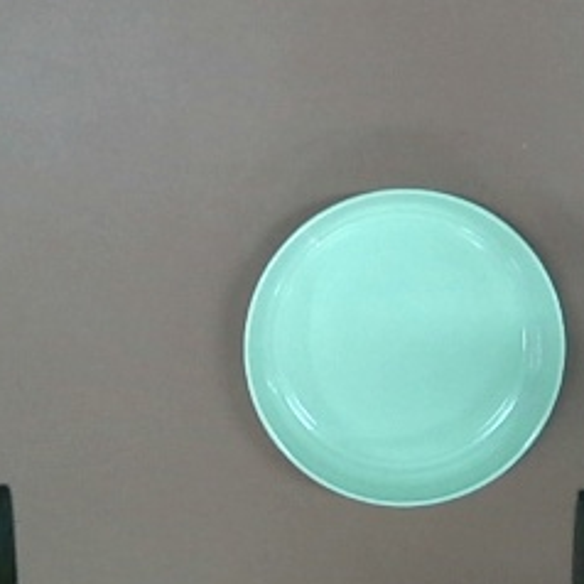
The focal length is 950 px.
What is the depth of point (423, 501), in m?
0.597
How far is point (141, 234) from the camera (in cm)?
60.8
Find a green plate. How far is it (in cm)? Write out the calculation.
Location: (403, 344)
Endpoints: (246, 347), (563, 347)
Size in pixels = 563 − 246 = 317 px
Physical size ≈ 19.8 cm
Depth = focal length × physical size ÷ size in pixels = 950 × 19.8 ÷ 317 = 59.3 cm
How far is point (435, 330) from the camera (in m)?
0.613
